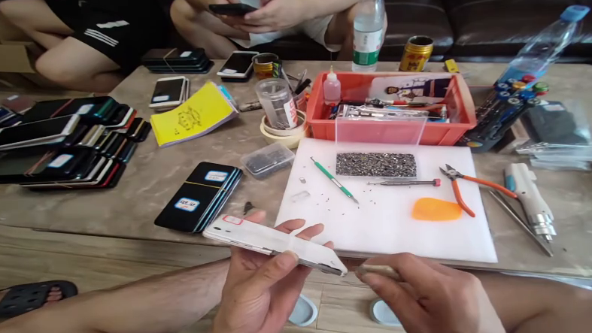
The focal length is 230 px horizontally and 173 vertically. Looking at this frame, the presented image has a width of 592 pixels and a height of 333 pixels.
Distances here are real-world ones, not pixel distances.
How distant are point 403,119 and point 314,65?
0.467 metres

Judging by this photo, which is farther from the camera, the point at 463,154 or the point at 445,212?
the point at 463,154

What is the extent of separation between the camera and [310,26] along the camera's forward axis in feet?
3.736

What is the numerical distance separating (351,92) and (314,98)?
0.390ft

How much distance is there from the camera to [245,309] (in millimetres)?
193

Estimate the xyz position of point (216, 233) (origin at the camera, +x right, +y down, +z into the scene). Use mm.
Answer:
(-72, 83, 218)

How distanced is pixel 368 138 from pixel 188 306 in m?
0.531

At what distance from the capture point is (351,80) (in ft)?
1.896

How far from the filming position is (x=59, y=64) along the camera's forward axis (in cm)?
127.1

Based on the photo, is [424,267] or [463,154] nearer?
[424,267]

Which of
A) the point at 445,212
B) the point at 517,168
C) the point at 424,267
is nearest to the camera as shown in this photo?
the point at 424,267

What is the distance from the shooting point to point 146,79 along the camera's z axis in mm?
932

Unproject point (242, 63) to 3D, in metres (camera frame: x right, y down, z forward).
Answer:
(-0.200, -0.525, 1.051)

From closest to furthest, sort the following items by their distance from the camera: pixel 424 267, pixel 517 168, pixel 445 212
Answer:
pixel 424 267 → pixel 445 212 → pixel 517 168

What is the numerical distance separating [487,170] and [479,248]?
223 mm

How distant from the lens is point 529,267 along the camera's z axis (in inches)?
11.66

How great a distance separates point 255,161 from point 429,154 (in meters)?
0.360

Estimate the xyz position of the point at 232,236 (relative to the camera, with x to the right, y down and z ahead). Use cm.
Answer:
(-5.8, 8.8, 21.8)

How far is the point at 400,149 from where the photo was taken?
1.528 feet

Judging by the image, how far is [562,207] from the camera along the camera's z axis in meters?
0.361

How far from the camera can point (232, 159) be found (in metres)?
0.565

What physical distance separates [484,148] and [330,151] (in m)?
0.321
